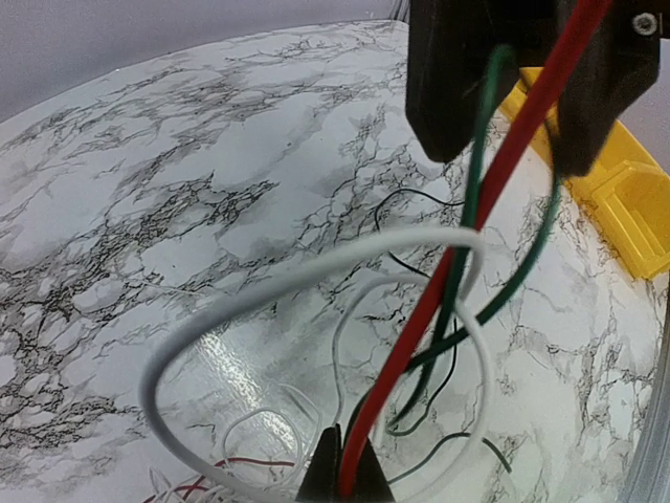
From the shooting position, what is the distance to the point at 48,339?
172mm

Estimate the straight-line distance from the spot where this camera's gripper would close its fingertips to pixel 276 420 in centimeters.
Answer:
10.3

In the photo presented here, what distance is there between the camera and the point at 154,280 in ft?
0.705

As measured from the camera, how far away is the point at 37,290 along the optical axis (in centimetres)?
18.7

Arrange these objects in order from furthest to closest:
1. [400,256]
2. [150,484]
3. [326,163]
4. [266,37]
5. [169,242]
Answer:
[266,37] → [326,163] → [400,256] → [169,242] → [150,484]

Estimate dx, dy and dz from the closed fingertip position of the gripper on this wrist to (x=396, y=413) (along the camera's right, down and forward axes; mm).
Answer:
(32, 39, 103)

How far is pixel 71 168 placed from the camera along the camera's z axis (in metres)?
0.256

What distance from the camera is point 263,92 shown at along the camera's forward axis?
0.369 m

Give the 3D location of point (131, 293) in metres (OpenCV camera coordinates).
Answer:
(-0.139, 0.023, 0.205)

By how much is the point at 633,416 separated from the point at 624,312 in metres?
0.112

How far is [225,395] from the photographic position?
18.4 centimetres

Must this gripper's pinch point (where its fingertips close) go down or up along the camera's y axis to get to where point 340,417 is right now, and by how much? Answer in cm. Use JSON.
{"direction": "down", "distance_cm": 3.8}

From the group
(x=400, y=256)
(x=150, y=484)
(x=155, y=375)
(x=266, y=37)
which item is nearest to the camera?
(x=150, y=484)

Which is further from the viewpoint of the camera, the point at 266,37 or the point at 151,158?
the point at 266,37

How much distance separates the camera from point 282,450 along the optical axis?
17.2 centimetres

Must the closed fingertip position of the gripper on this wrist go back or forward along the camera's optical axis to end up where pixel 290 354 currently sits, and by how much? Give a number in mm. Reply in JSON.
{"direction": "forward", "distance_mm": 113}

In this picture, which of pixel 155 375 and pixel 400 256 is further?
pixel 400 256

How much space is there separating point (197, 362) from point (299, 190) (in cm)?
15.9

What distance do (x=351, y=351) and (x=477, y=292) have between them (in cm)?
11.4

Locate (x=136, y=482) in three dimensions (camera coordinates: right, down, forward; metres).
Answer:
(-0.111, 0.121, 0.143)

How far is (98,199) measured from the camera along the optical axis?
24.2cm

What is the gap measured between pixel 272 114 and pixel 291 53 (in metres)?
0.176

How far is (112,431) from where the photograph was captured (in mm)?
155

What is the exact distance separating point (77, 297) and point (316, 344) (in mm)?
167

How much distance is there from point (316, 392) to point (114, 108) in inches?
14.27

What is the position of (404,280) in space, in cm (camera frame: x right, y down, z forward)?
(4.6, 1.6, 25.4)

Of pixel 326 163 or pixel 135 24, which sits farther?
pixel 135 24
